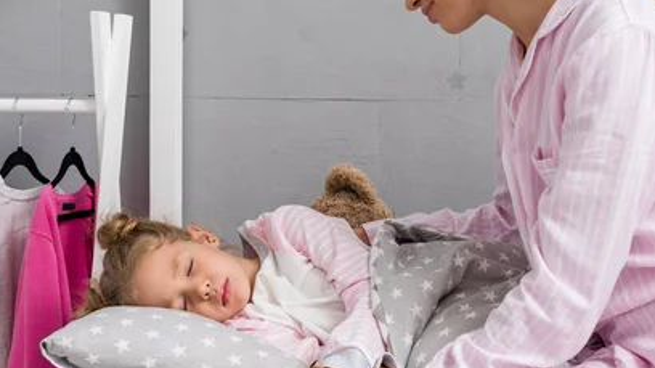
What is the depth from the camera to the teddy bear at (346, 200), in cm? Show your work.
Edges: (324, 182), (391, 215)
True size across the line of sight ≈ 13.3 cm
Size in pixels = √((391 - 324)² + (215 - 182)²) = 75 px
Focal length ≈ 1000 px
Distance from the camera = focal length × true size / size in pixels = 1000 × 13.3 / 75 = 177.3 cm
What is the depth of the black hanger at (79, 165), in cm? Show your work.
Edges: (50, 182), (95, 182)
True size across the line of sight ≈ 7.8 cm
Size in pixels = 95 - 50 = 45 px
Distance from the camera = focal length × true size / size in pixels = 1000 × 7.8 / 45 = 173.3 cm
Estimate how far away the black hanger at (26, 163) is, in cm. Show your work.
Edges: (17, 147), (48, 183)
True size across the line of sight ≈ 8.4 cm
Size in pixels = √((48 - 17)² + (183 - 147)²) = 48 px
Distance from the camera = focal length × true size / size in pixels = 1000 × 8.4 / 48 = 175.0 cm
